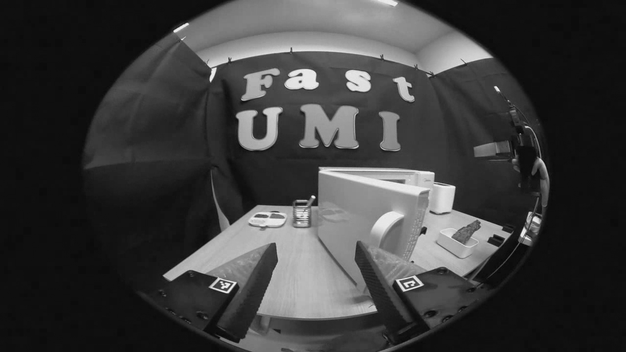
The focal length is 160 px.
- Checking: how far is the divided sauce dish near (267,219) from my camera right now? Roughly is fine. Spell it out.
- Sixty-six centimetres
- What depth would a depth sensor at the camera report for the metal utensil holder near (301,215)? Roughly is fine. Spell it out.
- Sixty-four centimetres
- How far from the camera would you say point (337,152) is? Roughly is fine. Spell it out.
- Ninety-four centimetres
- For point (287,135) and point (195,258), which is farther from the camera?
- Point (287,135)
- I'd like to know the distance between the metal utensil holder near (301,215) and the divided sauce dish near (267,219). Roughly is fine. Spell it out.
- Sixteen centimetres
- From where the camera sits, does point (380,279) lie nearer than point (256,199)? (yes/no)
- Yes
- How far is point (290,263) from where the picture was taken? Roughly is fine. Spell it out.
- Thirty-six centimetres
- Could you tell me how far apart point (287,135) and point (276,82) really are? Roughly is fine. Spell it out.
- Forty-nine centimetres
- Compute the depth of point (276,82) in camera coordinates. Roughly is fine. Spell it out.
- Eighty-nine centimetres
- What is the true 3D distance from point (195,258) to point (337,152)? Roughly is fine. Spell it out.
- Ninety-two centimetres
